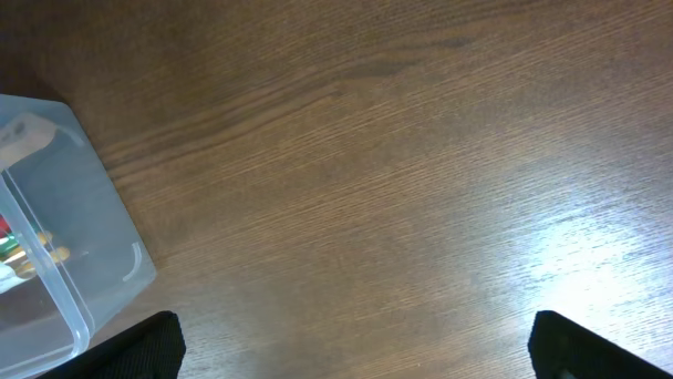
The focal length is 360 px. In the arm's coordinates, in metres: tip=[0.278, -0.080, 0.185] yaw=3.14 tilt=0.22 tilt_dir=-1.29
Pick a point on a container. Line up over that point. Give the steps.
Container: pixel (78, 269)
Going straight down, the gripper lands at: (367, 190)
Offset right in the picture ≈ -0.188 m
Offset up in the picture ≈ -0.041 m
Picture right, in the arm's axes = (cos(yaw), sin(yaw)) = (cos(3.14), sin(3.14)) = (-1.000, 0.002)
Picture up, in the arm's axes = (-sin(yaw), cos(yaw)) = (-0.002, -1.000)
Move = offset right * picture right + offset up * picture up = -0.188 * (-1.000, 0.002) + (-0.041) * (-0.002, -1.000) = (0.188, 0.041) m
Goal = tip + move = (0.278, -0.080) + (0.188, 0.041) = (0.466, -0.039) m
Distance to move = sqrt(0.188^2 + 0.041^2) = 0.192 m
Lined up before moving (within 0.02 m)? 0.192 >= 0.02, so no
